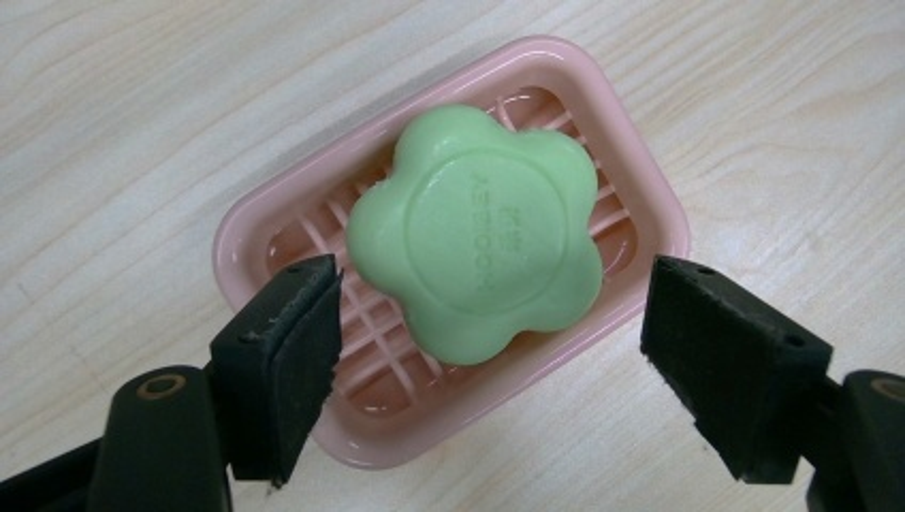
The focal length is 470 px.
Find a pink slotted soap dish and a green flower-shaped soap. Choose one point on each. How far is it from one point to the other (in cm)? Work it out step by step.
Pink slotted soap dish: pixel (235, 242), depth ≈ 12.5 cm
Green flower-shaped soap: pixel (474, 229), depth ≈ 10.7 cm
Gap in the image plane ≈ 6.4 cm
Depth gap = 12.5 - 10.7 = 1.8 cm
Straight-line distance = √(gap in the image plane² + depth gap²) = √(6.4² + 1.8²) = 6.6 cm
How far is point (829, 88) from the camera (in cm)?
17.1
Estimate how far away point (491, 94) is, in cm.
13.7
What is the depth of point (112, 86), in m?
0.15
